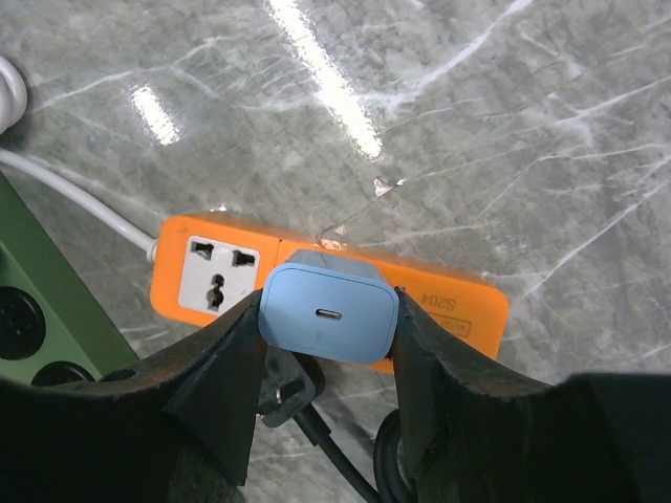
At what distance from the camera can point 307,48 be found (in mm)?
200

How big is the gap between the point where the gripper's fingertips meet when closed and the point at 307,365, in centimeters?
6.6

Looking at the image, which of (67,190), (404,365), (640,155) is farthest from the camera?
(67,190)

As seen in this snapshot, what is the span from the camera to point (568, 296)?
203mm

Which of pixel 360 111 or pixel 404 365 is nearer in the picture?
pixel 404 365

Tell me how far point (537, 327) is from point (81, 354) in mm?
226

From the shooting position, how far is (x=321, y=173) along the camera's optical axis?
0.206 meters

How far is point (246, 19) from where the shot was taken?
7.89 inches

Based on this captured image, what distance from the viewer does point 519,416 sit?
4.3 cm

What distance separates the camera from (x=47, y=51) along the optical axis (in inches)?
8.32

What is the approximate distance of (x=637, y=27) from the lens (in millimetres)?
185

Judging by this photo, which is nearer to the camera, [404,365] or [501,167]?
[404,365]

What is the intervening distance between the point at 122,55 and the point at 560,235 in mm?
237

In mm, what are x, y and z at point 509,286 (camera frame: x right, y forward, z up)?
(83, 205, -19)

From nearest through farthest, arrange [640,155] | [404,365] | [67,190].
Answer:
[404,365]
[640,155]
[67,190]

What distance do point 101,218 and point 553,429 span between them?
0.777 ft

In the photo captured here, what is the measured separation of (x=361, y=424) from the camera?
0.221 metres

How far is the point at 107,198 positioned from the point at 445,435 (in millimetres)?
218

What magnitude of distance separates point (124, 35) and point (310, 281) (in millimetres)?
175

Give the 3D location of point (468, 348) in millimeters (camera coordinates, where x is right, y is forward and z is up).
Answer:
(28, 92, -22)

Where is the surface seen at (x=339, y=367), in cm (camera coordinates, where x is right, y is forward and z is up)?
(-0.2, 21.8, -6.3)

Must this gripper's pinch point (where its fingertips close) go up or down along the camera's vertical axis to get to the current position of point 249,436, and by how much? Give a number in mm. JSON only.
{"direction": "down", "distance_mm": 35}

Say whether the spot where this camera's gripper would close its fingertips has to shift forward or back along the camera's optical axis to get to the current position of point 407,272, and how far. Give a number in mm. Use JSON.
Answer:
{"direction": "forward", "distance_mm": 29}

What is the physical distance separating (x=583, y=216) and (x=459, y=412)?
7.08 inches

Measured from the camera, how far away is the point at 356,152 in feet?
0.668

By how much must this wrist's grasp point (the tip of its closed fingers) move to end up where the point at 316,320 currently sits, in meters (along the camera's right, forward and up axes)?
(-0.003, -0.022, -0.003)

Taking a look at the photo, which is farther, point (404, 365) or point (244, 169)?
point (244, 169)
